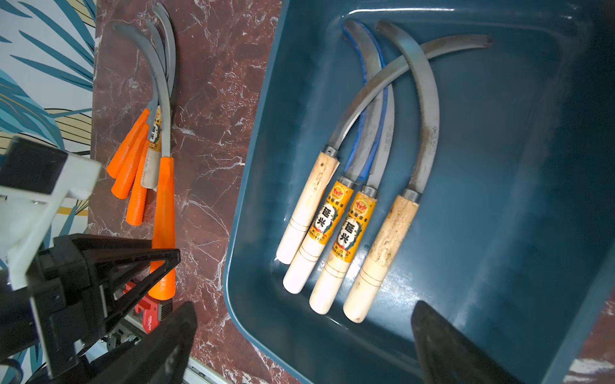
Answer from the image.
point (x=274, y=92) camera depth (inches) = 8.1
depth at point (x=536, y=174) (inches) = 6.9
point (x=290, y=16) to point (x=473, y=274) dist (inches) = 10.7
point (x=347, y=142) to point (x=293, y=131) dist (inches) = 2.4
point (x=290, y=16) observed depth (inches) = 7.5
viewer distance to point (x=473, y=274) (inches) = 7.7
